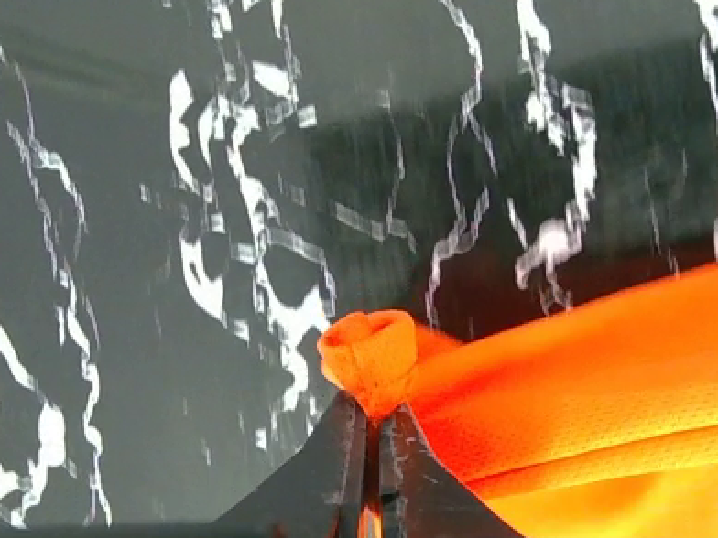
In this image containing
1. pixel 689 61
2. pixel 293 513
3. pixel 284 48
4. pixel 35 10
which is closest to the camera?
pixel 293 513

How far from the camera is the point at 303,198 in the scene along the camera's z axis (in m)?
0.23

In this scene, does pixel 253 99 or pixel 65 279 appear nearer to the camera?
pixel 253 99

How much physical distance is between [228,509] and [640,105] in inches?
6.70

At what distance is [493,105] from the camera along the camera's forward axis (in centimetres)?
21.5

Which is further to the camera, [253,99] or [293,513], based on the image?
[253,99]

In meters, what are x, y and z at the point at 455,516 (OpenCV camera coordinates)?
(0.012, 0.030, 0.084)

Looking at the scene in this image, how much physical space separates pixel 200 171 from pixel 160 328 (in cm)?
5.7

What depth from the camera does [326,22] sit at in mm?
226

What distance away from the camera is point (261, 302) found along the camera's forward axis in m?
0.24

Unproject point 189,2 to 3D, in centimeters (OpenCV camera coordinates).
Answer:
(-5.4, -8.5, 23.8)

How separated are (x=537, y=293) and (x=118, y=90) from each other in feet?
0.51

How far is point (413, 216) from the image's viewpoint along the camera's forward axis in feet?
0.74

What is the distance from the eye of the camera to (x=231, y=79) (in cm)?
23.6

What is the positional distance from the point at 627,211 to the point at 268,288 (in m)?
0.12

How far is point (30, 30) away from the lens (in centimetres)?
25.4

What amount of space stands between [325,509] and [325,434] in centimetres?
3.3

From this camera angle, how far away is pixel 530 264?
216 millimetres

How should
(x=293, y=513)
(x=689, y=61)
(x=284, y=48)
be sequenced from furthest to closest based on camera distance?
(x=284, y=48) → (x=689, y=61) → (x=293, y=513)

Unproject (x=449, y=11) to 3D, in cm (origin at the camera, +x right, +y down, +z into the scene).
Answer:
(2.7, -7.6, 21.6)

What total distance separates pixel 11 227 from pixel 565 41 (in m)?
0.20

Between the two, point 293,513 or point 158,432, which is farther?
point 158,432

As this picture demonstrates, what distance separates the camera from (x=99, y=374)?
0.853 ft
